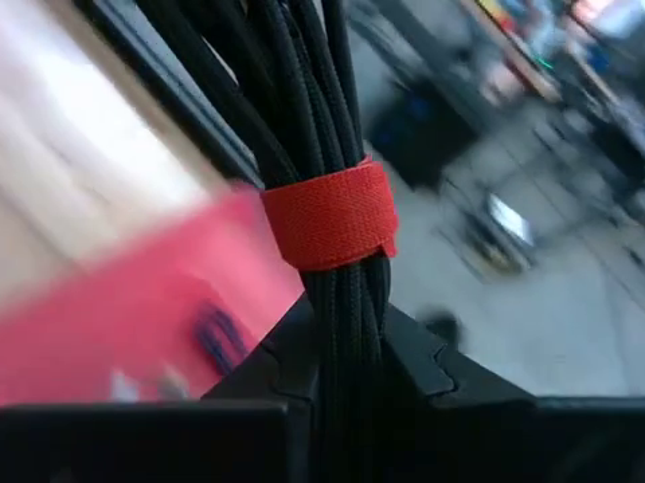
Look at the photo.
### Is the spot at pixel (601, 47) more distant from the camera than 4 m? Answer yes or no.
No

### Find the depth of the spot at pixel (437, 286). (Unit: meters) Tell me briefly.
Roughly 2.18 m.

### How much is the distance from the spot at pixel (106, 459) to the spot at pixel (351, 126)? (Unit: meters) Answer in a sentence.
It comes to 0.06 m.

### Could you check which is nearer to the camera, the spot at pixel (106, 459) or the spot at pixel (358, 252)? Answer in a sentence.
I'd say the spot at pixel (106, 459).

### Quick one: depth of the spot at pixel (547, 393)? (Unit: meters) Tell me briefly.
Around 2.29 m.

